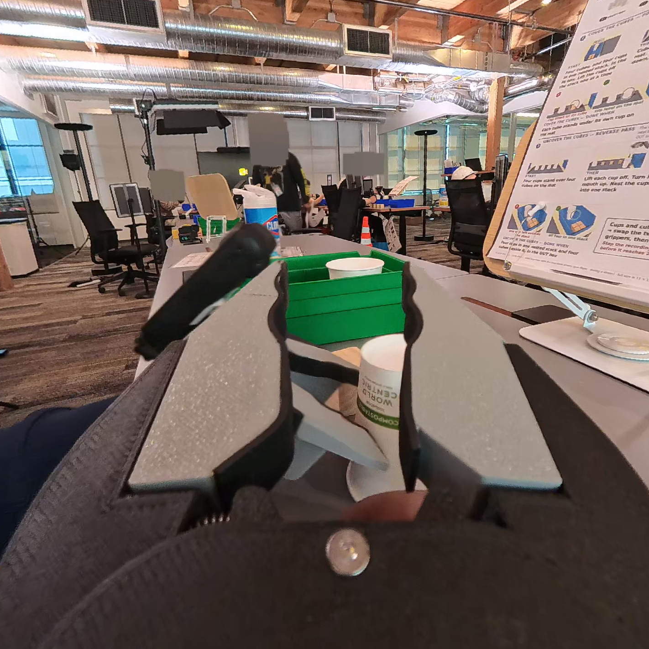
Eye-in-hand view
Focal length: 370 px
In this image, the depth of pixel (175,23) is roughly 3672 millimeters.
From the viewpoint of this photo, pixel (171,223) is 3512 millimeters away.
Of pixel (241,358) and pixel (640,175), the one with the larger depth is pixel (640,175).
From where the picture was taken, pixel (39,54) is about 4520 millimeters away.
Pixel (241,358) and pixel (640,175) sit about 476 millimeters from each other.
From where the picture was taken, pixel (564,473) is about 63 millimeters away.
